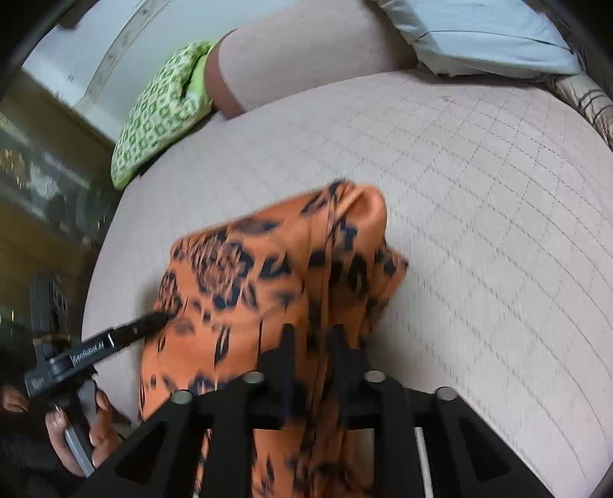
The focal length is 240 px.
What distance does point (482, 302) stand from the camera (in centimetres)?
14.8

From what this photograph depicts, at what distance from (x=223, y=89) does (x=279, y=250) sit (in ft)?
1.786

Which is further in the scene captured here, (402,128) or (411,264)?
(402,128)

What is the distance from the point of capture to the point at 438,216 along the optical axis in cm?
19.0

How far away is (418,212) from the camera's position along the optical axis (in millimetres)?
201

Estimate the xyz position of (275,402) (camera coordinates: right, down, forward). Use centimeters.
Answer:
(-1.1, 4.4, 7.1)

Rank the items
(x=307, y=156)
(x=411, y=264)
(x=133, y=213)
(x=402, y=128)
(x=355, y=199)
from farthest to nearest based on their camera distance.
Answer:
(x=133, y=213) > (x=307, y=156) > (x=402, y=128) > (x=411, y=264) > (x=355, y=199)

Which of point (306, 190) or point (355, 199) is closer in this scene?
point (355, 199)

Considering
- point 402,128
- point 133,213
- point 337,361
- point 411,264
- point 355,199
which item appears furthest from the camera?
point 133,213

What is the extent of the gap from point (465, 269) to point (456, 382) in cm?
9.0

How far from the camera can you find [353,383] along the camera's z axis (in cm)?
7.7

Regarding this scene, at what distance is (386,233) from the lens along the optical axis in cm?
20.9

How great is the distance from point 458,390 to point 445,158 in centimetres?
22.7

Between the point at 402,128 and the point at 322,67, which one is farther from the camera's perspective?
the point at 322,67

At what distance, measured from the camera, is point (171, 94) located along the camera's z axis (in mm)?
410

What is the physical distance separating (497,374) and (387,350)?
0.095 meters

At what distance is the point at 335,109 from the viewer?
1.086ft

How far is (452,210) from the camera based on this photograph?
18.6 centimetres

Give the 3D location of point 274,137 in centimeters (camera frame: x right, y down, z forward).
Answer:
(-6.0, -23.5, 36.6)

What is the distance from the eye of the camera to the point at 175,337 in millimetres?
183

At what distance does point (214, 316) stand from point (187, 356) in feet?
0.149

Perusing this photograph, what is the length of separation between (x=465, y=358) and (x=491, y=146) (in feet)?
0.764

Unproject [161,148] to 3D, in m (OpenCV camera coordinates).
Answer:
(-0.441, -0.368, 0.541)
